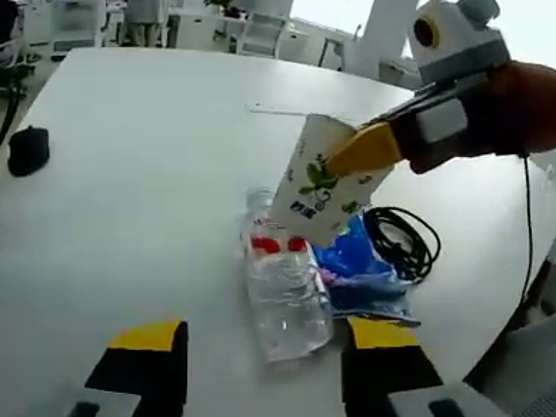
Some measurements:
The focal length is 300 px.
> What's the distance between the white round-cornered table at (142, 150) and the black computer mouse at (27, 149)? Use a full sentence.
The distance from the white round-cornered table at (142, 150) to the black computer mouse at (27, 149) is 16 cm.
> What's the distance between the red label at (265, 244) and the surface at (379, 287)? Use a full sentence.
The distance from the red label at (265, 244) to the surface at (379, 287) is 11 cm.
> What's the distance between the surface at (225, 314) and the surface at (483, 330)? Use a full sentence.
The distance from the surface at (225, 314) to the surface at (483, 330) is 29 cm.
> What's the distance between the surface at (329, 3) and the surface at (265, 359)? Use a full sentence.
The distance from the surface at (329, 3) to the surface at (265, 359) is 453 cm.
